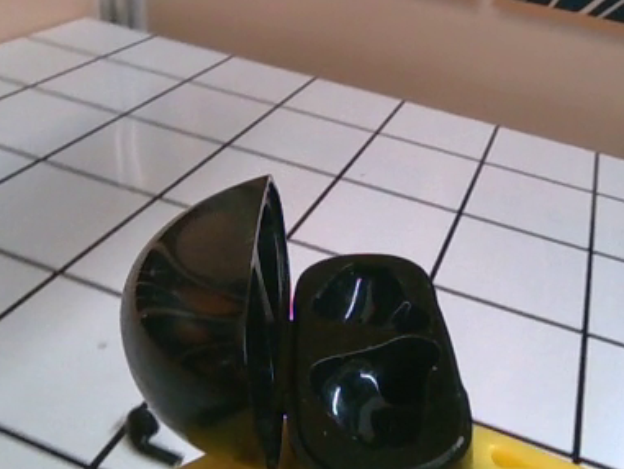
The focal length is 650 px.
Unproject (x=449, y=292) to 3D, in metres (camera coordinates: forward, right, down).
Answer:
(0.408, 0.088, 0.037)

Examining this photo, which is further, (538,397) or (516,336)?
(516,336)

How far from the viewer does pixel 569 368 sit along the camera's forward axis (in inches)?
14.14

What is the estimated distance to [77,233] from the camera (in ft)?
1.39

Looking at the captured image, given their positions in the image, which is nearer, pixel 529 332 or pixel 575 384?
pixel 575 384

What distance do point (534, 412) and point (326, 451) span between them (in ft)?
0.97

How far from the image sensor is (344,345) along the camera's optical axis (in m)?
0.08

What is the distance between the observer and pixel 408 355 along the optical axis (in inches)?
3.13

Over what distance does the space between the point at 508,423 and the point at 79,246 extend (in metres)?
0.27

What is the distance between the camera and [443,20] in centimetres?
67.9

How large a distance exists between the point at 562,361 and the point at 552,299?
0.193 feet

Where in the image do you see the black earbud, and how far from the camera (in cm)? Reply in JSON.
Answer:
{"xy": [148, 433], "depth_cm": 29.5}

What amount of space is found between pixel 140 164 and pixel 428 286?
442 mm

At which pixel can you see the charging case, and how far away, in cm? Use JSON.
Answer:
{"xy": [374, 440], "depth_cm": 7.1}

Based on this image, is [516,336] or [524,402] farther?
[516,336]

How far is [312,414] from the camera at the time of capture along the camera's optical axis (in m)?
0.07

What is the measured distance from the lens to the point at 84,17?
0.79 meters

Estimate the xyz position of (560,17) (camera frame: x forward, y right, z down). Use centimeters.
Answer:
(63.2, 25.1, -21.9)

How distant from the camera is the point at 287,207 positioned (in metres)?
0.47
